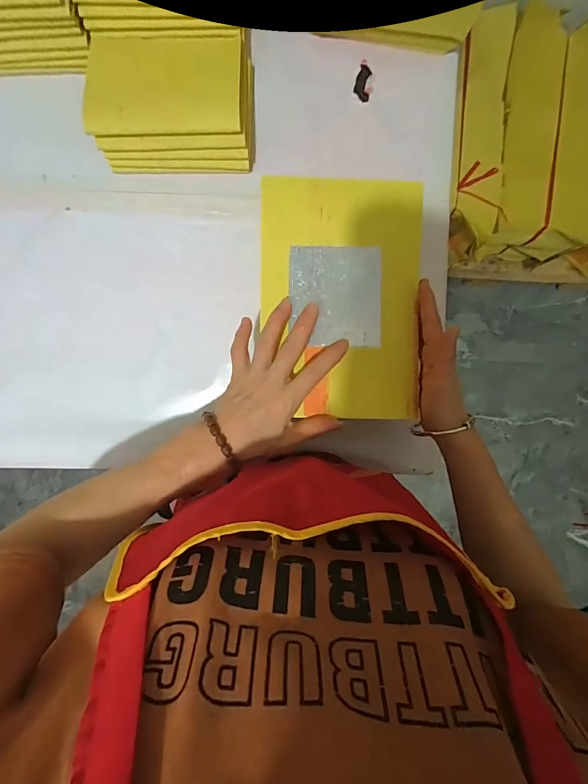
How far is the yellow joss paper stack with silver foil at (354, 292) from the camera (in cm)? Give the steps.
Opposite edges: (340, 178), (340, 418)
Real size ≈ 23.0 cm
Size in pixels = 418 - 178 = 240 px
Focal length ≈ 380 px
Depth = focal length · real size / size in pixels = 380 · 23.0 / 240 = 36.4 cm
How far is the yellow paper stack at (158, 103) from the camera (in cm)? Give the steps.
Opposite edges: (82, 103), (253, 103)
Real size ≈ 18.2 cm
Size in pixels = 253 - 82 = 171 px
Depth = focal length · real size / size in pixels = 380 · 18.2 / 171 = 40.4 cm
